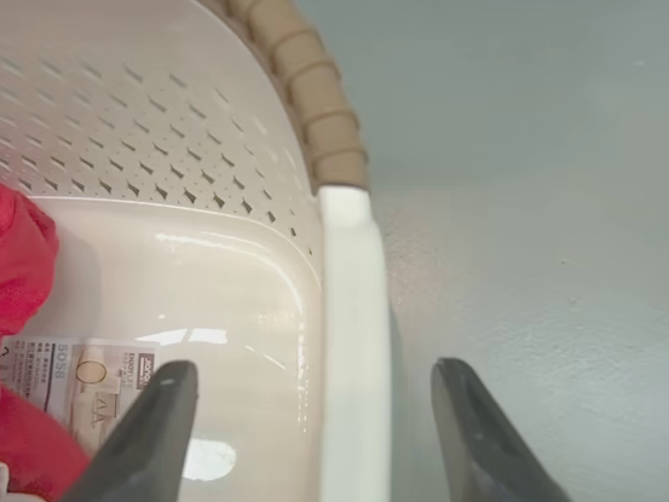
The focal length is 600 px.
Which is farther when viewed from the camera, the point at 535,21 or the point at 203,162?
the point at 535,21

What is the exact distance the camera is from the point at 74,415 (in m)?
0.23

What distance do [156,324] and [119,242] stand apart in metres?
0.04

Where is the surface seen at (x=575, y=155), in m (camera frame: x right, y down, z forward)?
(0.100, -0.039, 0.253)

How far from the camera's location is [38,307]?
0.694ft

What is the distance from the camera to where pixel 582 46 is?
26.1cm

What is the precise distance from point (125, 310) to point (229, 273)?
44 mm

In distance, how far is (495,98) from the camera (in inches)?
10.33

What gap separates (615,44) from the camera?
0.26 meters

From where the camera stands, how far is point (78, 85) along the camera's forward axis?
0.17 meters

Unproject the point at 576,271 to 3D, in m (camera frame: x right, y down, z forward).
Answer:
(0.099, 0.009, 0.243)

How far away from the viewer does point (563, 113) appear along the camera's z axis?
257 mm

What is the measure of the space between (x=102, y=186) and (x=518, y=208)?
0.540ft

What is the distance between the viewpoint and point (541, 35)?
26.5 cm

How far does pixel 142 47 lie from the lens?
14.8cm

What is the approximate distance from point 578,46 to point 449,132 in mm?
66

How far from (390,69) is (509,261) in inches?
3.89

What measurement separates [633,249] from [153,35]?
0.647 feet

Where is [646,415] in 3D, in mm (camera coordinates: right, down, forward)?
(123, 65, 228)
